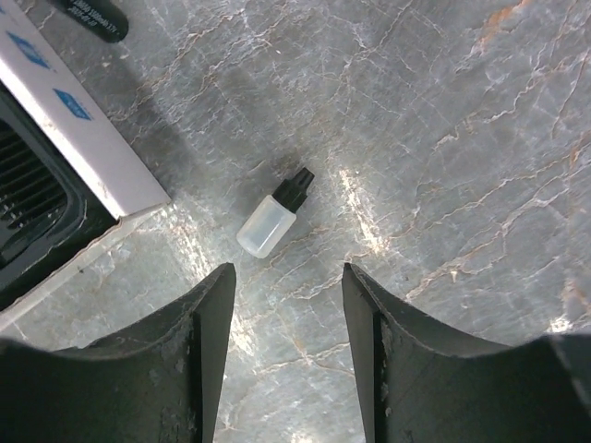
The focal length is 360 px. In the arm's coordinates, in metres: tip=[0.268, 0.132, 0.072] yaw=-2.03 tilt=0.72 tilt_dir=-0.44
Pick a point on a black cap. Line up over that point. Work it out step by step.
Black cap: at (293, 191)
Going straight down, the gripper lands at: (291, 241)
Error right in the picture ~ 0.001 m
Error up in the picture ~ 0.031 m
Picture right, in the arm's axes = (cos(yaw), sin(yaw)) = (cos(-2.03), sin(-2.03)) = (-0.443, -0.896)
Picture up, in the arm's axes = (-sin(yaw), cos(yaw)) = (0.896, -0.443)
Move = error right * picture right + error up * picture up = 0.001 * (-0.443, -0.896) + 0.031 * (0.896, -0.443) = (0.027, -0.015) m
Target = tip + move = (0.268, 0.132) + (0.027, -0.015) = (0.295, 0.117) m
Length of the move = sqrt(0.027**2 + (-0.015)**2) = 0.031 m
Lined up already (within 0.02 m)? 0.031 >= 0.02, so no
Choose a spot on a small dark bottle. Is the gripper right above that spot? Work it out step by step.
Small dark bottle: at (93, 14)
Going straight down, the gripper lands at: (291, 241)
Error right in the picture ~ -0.089 m
Error up in the picture ~ 0.113 m
Picture right, in the arm's axes = (cos(yaw), sin(yaw)) = (cos(-2.03), sin(-2.03)) = (-0.443, -0.896)
Picture up, in the arm's axes = (-sin(yaw), cos(yaw)) = (0.896, -0.443)
Move = error right * picture right + error up * picture up = -0.089 * (-0.443, -0.896) + 0.113 * (0.896, -0.443) = (0.141, 0.030) m
Target = tip + move = (0.268, 0.132) + (0.141, 0.030) = (0.409, 0.162) m
Length of the move = sqrt(0.141**2 + 0.030**2) = 0.144 m
Lined up (within 0.02 m)? 0.144 >= 0.02, so no
